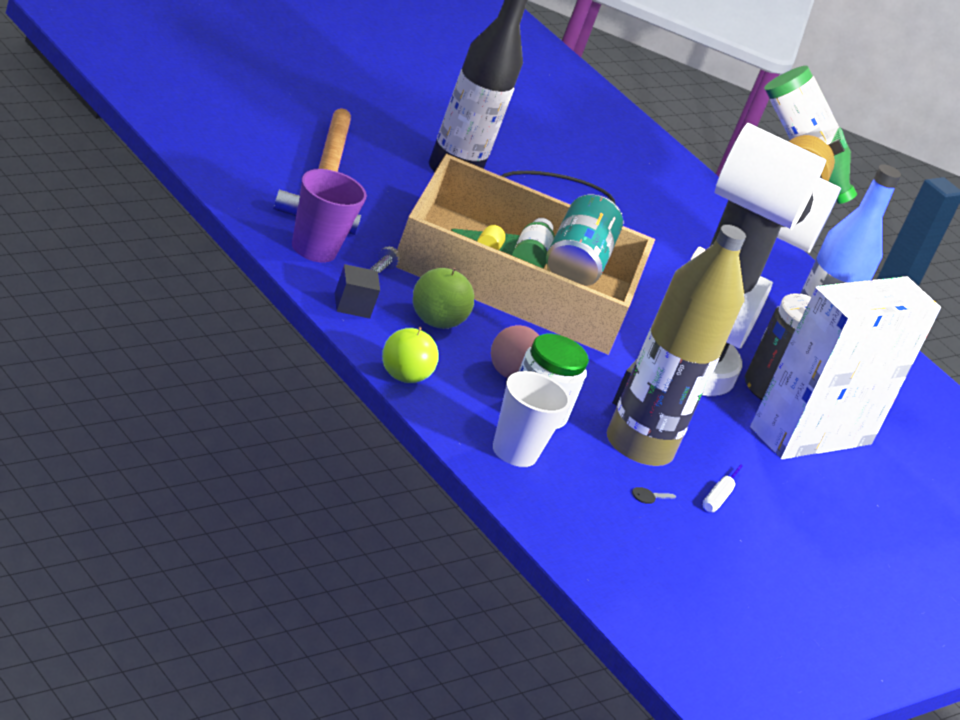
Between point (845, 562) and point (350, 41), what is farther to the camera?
point (350, 41)

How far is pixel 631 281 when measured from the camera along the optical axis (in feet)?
10.626

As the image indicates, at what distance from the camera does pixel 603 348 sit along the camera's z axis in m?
3.123

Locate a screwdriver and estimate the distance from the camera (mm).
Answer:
[720, 492], 2911 mm

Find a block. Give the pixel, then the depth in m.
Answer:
(357,291), 2.990 m

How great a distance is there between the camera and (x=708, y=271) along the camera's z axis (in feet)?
9.254

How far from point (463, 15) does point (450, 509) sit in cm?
77.8

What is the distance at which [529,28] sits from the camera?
12.678 feet

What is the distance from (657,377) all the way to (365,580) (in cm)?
93.2

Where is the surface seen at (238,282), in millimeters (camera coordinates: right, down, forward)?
(-418, -134, 4240)

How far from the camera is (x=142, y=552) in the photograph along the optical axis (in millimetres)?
3563

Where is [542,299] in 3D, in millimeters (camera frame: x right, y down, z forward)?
(79, -77, 3109)

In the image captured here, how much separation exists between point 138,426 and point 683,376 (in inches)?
47.81

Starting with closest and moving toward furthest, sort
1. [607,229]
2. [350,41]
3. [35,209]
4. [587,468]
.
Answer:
[587,468] < [607,229] < [350,41] < [35,209]

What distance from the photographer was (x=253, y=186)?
10.460ft

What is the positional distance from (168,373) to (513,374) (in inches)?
48.55

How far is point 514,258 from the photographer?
121.88 inches

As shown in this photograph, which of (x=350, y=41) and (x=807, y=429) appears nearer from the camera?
(x=807, y=429)

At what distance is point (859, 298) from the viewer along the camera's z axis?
9.797 ft
